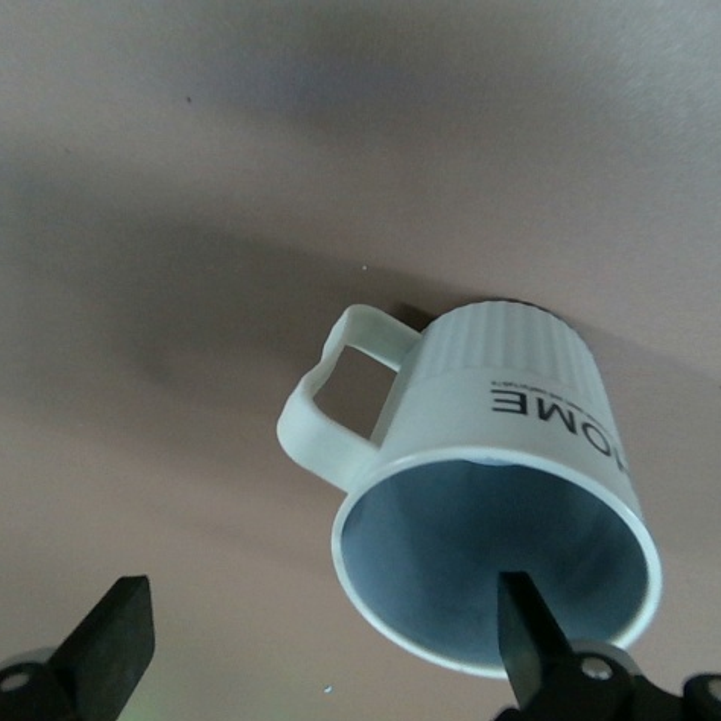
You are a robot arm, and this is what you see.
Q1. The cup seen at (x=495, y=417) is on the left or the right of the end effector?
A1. right

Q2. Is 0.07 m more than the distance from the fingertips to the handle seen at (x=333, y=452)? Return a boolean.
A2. true

